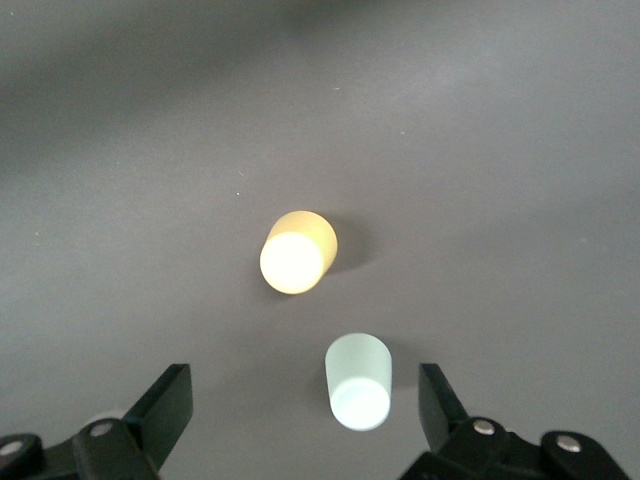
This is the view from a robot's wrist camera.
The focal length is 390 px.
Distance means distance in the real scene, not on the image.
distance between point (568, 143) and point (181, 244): 42 centimeters
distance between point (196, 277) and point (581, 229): 42 centimeters
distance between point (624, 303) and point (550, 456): 43 centimeters
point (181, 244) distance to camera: 43 centimeters
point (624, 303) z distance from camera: 42 centimeters
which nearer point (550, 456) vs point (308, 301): Point (550, 456)
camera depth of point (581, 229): 41 centimeters
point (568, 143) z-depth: 39 centimeters
